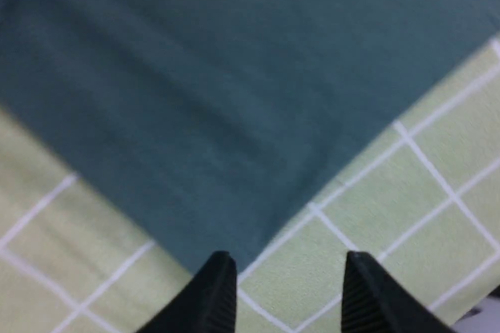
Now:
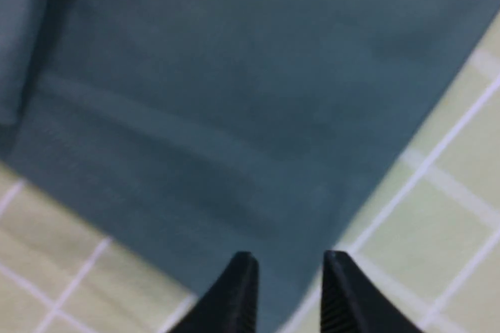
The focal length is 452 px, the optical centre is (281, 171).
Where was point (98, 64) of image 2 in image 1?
out of view
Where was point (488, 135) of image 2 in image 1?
[480, 112]
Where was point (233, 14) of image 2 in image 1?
out of view
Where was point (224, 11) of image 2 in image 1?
out of view
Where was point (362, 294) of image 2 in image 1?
on the gripper
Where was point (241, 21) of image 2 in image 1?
out of view
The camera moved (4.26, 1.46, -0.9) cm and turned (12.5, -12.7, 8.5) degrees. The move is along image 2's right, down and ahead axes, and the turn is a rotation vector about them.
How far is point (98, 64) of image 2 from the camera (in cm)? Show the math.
Same point in image 1: out of view, so can't triangulate
Estimated depth: about 17.6 cm
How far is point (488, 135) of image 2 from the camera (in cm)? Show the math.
Same point in image 1: (480, 112)
Lens distortion: small
Corrected for the turn = (480, 112) rotated by (-12.5, 12.7, -8.5) degrees = (606, 169)
Shift in x = 606 - 488 = 118 px
Pixels from centre = 606 - 281 = 325 px
Depth = (focal length * move right - pixels from centre * move ahead) / shift = (452 * 4.26 - 325 * (-0.9)) / 118 = (1925.52 - (-292.5)) / 118 = 2218.02 / 118 = 18.8 cm
